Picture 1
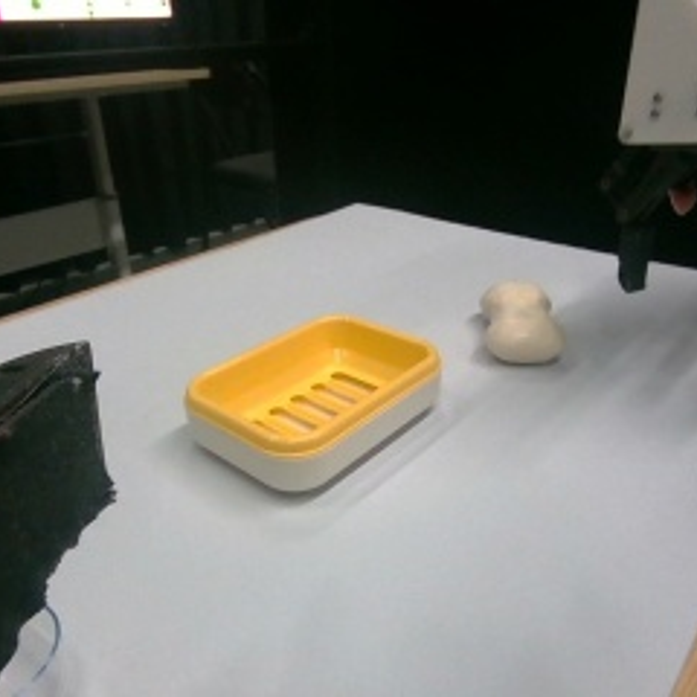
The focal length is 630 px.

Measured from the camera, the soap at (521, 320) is 41 centimetres away.
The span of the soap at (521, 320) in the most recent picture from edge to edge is 4 centimetres.
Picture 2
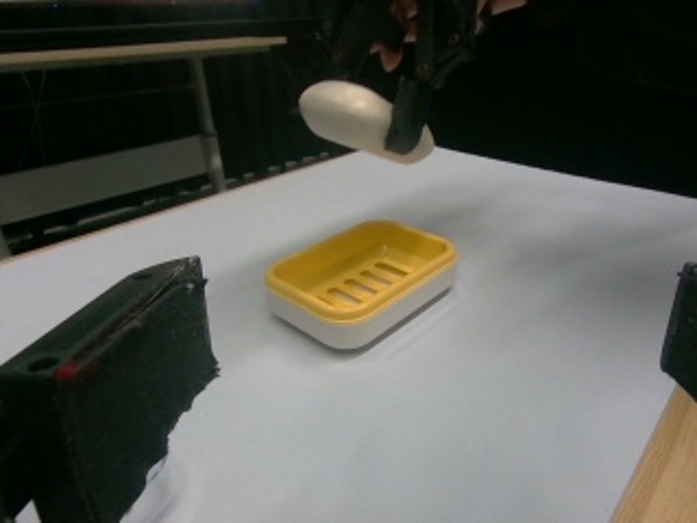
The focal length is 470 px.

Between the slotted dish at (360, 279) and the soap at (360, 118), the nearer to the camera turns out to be the soap.
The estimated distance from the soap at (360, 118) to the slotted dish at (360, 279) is 15 centimetres.
